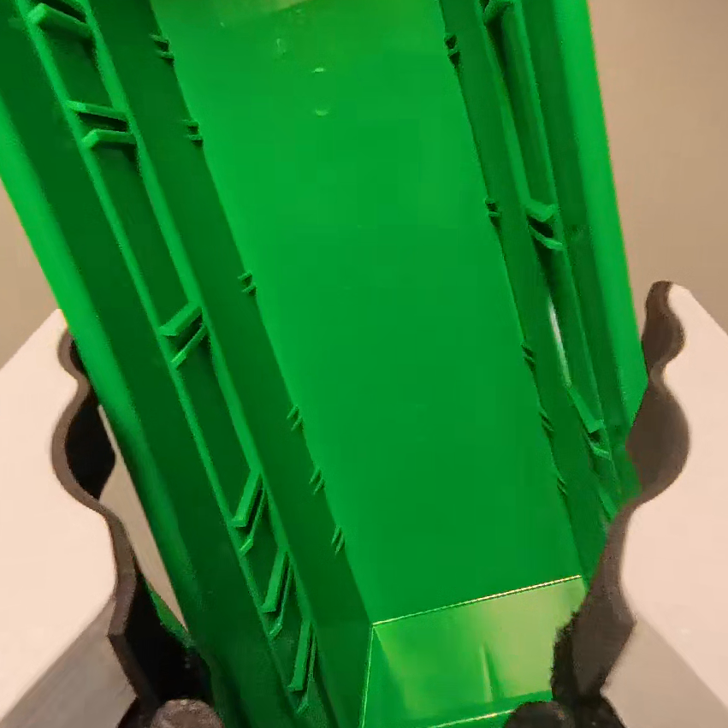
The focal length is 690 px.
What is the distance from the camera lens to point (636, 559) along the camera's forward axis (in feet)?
0.246

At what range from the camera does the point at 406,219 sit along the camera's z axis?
185 mm

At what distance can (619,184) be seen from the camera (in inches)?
8.06

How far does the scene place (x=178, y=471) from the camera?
0.128 metres

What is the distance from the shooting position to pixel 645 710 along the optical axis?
0.222 feet

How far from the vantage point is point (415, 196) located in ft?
0.602
